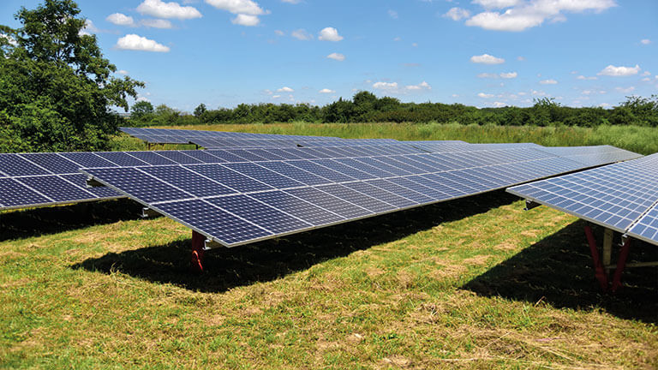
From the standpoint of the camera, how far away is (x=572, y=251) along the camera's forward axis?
34.4ft

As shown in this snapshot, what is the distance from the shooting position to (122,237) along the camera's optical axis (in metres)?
11.2

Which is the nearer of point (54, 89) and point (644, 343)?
point (644, 343)

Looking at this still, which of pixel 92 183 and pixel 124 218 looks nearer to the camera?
pixel 92 183

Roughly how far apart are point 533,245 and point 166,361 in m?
9.36

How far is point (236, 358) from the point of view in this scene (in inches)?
220

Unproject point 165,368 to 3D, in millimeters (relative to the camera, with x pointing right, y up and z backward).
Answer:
(-2035, -2291, -5316)

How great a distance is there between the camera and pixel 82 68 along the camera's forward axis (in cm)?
2122

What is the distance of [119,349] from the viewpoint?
5.66 meters

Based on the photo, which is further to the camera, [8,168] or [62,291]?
[8,168]

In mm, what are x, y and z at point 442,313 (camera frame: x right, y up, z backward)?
(1856, -2109, -6973)

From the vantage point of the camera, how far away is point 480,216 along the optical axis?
1489 cm

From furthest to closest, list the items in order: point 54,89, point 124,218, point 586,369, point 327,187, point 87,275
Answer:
1. point 54,89
2. point 124,218
3. point 327,187
4. point 87,275
5. point 586,369

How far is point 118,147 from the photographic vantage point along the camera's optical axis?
22.5m

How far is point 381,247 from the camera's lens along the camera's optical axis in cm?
1088

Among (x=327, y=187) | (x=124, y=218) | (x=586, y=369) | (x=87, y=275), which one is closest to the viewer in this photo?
(x=586, y=369)

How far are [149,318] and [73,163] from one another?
8994 mm

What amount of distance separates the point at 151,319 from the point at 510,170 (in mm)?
15368

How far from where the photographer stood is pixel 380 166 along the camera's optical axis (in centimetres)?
1482

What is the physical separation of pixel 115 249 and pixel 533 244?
1050 cm

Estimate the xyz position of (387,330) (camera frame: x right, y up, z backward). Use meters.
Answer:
(0.89, -2.19, -6.43)

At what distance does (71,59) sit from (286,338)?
69.4 ft

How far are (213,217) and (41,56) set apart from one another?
18.6 meters
